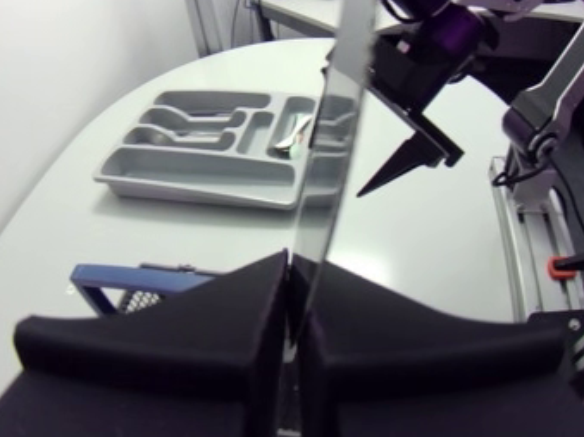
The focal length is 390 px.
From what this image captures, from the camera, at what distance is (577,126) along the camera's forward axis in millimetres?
1604

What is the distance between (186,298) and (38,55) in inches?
35.44

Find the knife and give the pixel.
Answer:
[333,107]

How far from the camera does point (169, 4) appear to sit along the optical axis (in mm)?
1143

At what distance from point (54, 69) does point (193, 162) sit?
0.463 meters

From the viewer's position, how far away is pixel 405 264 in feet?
1.625

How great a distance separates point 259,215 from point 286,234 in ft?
0.192

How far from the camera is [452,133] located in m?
0.652

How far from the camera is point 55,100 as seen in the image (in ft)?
2.502

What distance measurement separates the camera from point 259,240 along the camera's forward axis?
1.823 ft

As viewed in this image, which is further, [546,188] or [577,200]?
[577,200]

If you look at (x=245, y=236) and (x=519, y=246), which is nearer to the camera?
(x=519, y=246)

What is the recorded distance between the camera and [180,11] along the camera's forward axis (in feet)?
3.961

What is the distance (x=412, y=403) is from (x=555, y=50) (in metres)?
2.693

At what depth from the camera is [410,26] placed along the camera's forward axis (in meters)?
0.291

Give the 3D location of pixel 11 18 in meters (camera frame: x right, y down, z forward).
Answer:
(-0.592, -0.392, 0.576)

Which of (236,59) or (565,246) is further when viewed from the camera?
(236,59)

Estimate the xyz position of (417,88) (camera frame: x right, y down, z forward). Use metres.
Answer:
(0.103, -0.103, 0.292)
